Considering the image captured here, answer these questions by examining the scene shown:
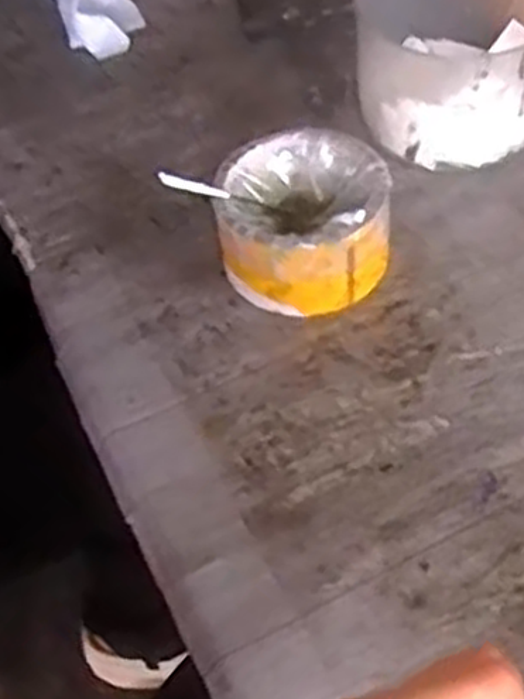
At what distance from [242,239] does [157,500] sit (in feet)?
0.422

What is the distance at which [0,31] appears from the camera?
662 millimetres

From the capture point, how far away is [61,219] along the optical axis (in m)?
0.558

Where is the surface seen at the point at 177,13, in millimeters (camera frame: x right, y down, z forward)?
(-56, -226, 673)

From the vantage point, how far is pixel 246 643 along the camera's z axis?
1.254ft

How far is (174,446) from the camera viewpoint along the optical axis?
0.447m

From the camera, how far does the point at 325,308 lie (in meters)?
0.486

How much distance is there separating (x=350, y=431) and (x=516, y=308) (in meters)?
0.110

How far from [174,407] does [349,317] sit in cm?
9.8

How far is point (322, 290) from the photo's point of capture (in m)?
0.474

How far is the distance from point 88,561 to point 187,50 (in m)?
0.759

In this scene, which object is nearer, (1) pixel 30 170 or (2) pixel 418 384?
(2) pixel 418 384

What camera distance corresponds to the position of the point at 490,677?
0.733ft

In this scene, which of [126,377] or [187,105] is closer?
[126,377]

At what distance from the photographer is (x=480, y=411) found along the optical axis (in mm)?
441

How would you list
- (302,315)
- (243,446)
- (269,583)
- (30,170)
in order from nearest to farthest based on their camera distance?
(269,583)
(243,446)
(302,315)
(30,170)

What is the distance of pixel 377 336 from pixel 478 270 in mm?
69

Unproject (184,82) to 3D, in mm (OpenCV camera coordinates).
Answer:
(-47, -166, 620)

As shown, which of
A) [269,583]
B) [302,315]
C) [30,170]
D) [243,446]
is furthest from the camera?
[30,170]

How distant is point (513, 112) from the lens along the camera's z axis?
51.5 cm

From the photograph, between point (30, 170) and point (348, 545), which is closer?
point (348, 545)

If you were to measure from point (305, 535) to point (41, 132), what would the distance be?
0.321m

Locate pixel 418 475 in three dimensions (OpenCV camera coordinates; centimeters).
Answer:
(6.9, 5.5, 42.4)
